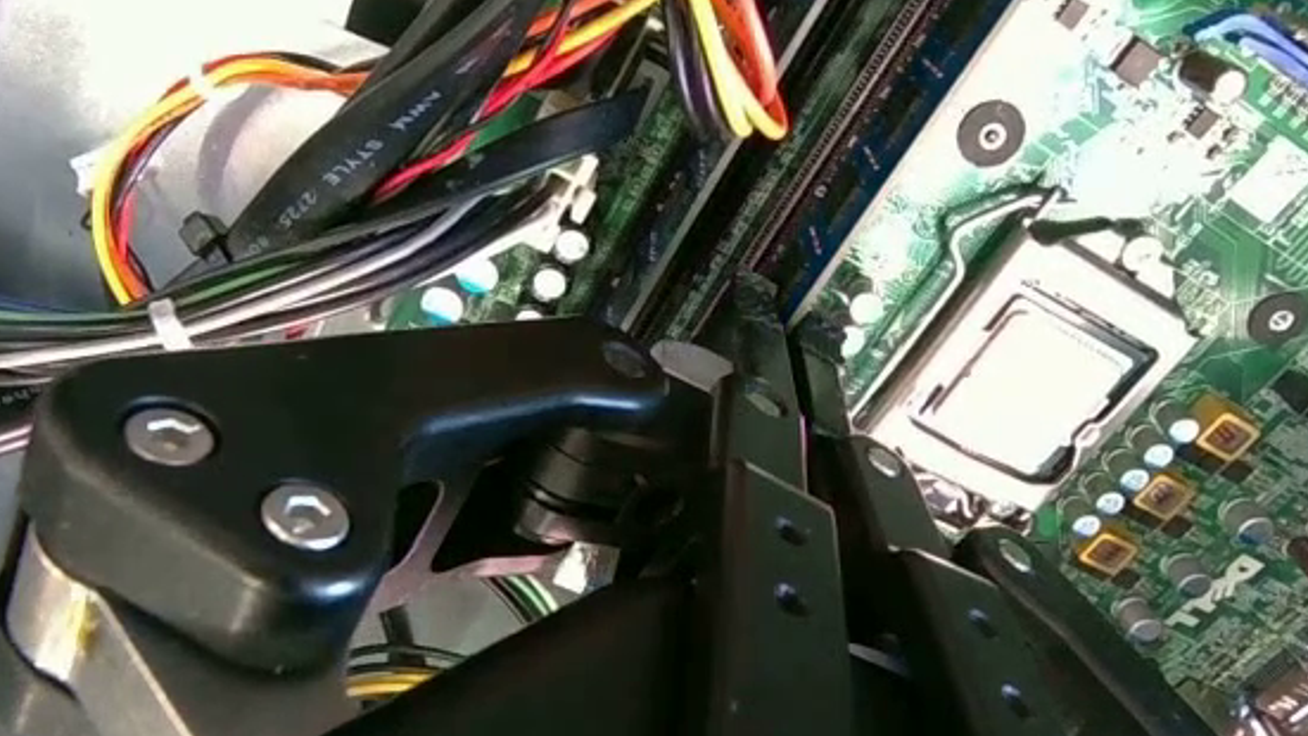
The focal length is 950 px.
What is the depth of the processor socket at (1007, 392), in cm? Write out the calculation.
Actual span ≈ 5.4 cm
Edges: (931, 472), (1124, 272)
Span in the image = √((1124 − 931)² + (472 − 272)²) = 278 px
Distance from the camera = focal length × actual span / span in the image = 950 × 5.4 / 278 = 18.5 cm
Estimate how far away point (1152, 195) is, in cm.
17.2
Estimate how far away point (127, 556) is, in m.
0.067
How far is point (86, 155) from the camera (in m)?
0.179
